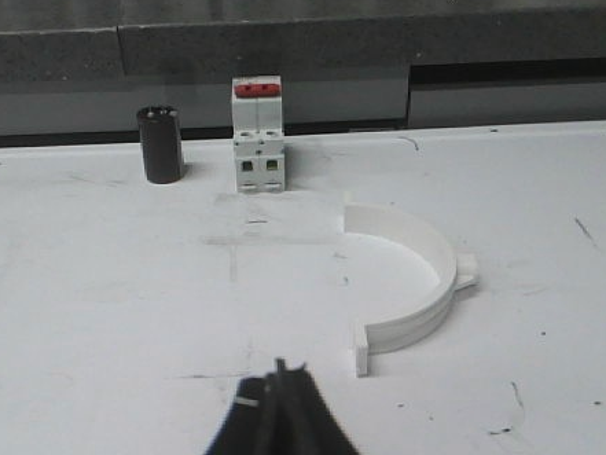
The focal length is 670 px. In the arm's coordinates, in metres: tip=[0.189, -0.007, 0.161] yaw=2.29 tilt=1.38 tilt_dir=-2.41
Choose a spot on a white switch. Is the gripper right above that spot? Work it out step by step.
White switch: pixel (259, 134)
Going straight down, the gripper lands: below the image
Error right in the image ≈ -0.016 m
Error up in the image ≈ 0.357 m
Image right, in the arm's axes = (cos(yaw), sin(yaw)) = (cos(2.29), sin(2.29)) = (-0.659, 0.752)
Image up, in the arm's axes = (-sin(yaw), cos(yaw)) = (-0.752, -0.659)
Move = error right * image right + error up * image up = -0.016 * (-0.659, 0.752) + 0.357 * (-0.752, -0.659) = (-0.258, -0.247) m
New position = tip + move = (0.189, -0.007) + (-0.258, -0.247) = (-0.069, -0.254) m
Length of the move = sqrt((-0.258)^2 + (-0.247)^2) = 0.357 m
Lined up (within 0.02 m)? 0.357 >= 0.02, so no
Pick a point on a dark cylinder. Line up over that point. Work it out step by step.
Dark cylinder: pixel (158, 146)
Going straight down, the gripper lands: below the image
Error right in the image ≈ -0.089 m
Error up in the image ≈ 0.368 m
Image right, in the arm's axes = (cos(yaw), sin(yaw)) = (cos(2.29), sin(2.29)) = (-0.659, 0.752)
Image up, in the arm's axes = (-sin(yaw), cos(yaw)) = (-0.752, -0.659)
Move = error right * image right + error up * image up = -0.089 * (-0.659, 0.752) + 0.368 * (-0.752, -0.659) = (-0.218, -0.309) m
New position = tip + move = (0.189, -0.007) + (-0.218, -0.309) = (-0.029, -0.316) m
Length of the move = sqrt((-0.218)^2 + (-0.309)^2) = 0.378 m
Lined up before the move (within 0.02 m)? 0.378 >= 0.02, so no
